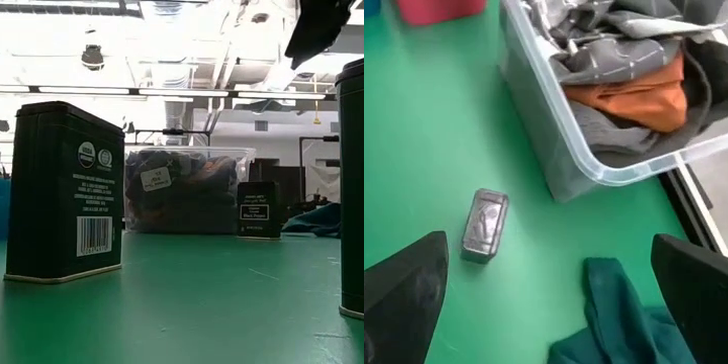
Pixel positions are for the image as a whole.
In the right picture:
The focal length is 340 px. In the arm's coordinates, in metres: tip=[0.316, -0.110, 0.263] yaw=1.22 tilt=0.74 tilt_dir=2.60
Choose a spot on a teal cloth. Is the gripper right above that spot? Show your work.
Teal cloth: pixel (621, 322)
Going straight down, the gripper lands at: (486, 297)
Error right in the picture ≈ 0.138 m
Error up in the picture ≈ -0.025 m
Picture right, in the arm's axes = (cos(yaw), sin(yaw)) = (cos(1.22), sin(1.22)) = (0.344, 0.939)
Picture up, in the arm's axes = (-sin(yaw), cos(yaw)) = (-0.939, 0.344)
Move = error right × picture right + error up × picture up = 0.138 × (0.344, 0.939) + (-0.025) × (-0.939, 0.344) = (0.071, 0.121) m
Goal = tip + move = (0.316, -0.110) + (0.071, 0.121) = (0.387, 0.011) m
Distance to move = √(0.071² + 0.121²) = 0.140 m
Lined up (within 0.02 m)? 0.140 ≥ 0.02, so no
